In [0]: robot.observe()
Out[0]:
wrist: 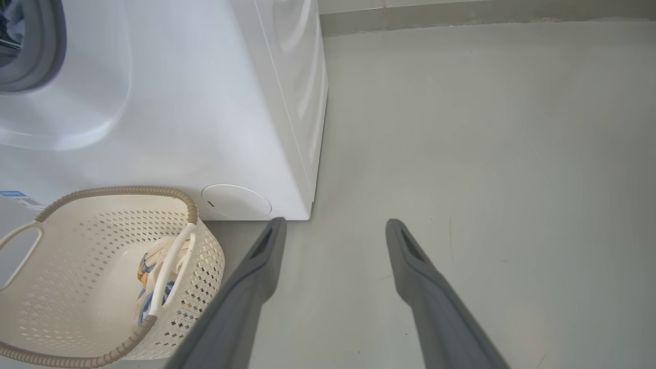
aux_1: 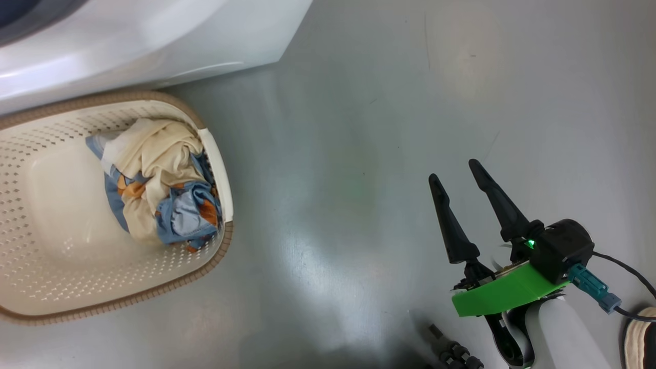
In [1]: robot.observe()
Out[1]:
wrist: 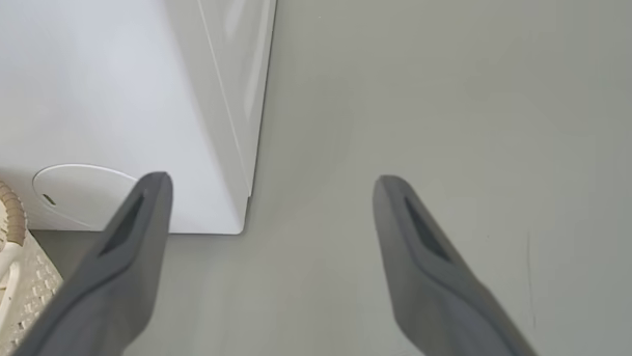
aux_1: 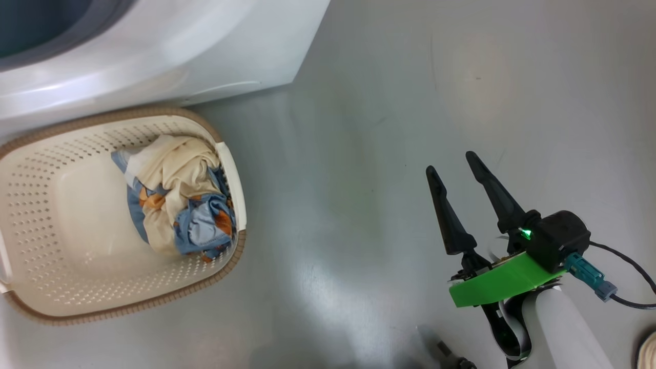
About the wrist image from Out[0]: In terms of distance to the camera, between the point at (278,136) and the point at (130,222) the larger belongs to the point at (130,222).
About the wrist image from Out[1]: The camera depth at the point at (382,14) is 58.6 centimeters.
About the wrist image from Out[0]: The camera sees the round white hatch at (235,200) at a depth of 37.8 centimeters.
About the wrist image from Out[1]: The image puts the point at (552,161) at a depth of 46.8 centimeters.
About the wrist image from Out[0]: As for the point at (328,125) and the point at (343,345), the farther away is the point at (328,125).
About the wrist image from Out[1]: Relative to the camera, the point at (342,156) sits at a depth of 48.7 centimeters.
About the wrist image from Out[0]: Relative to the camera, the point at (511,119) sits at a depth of 51.1 centimeters.
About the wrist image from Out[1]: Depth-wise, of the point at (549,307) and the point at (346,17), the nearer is the point at (549,307).
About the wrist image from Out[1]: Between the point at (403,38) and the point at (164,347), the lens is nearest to the point at (164,347).
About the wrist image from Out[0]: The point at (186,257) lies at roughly 29.1 centimeters from the camera.
